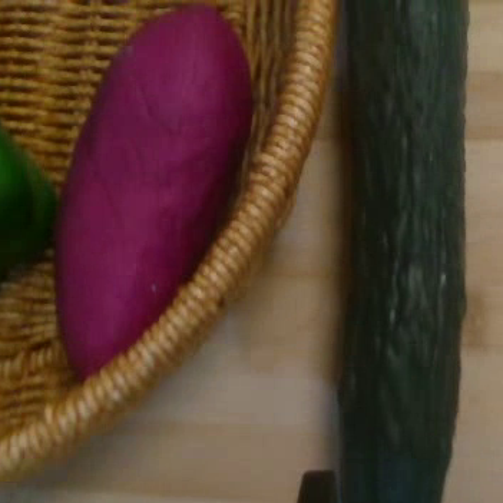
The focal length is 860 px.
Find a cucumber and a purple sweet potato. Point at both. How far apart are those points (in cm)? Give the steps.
Cucumber: pixel (404, 43), depth ≈ 25.6 cm
Purple sweet potato: pixel (162, 139), depth ≈ 24.5 cm
Gap across the image ≈ 7.5 cm
Depth gap = 25.6 − 24.5 = 1.1 cm
Distance = √(gap across the image² + depth gap²) = √(7.5² + 1.1²) = 7.6 cm
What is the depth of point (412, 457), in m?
0.24
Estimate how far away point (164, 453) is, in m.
0.28
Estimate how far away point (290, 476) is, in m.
0.27
